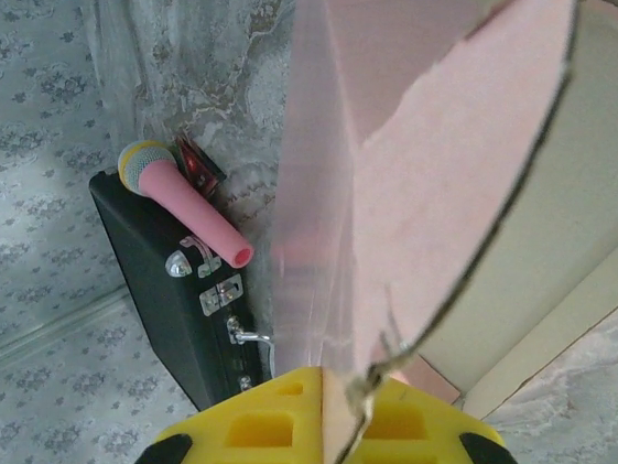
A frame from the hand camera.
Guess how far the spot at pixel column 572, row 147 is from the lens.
About 13.8 cm.
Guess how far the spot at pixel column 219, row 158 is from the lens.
About 34.5 cm.
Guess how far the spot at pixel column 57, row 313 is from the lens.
About 76.8 cm.
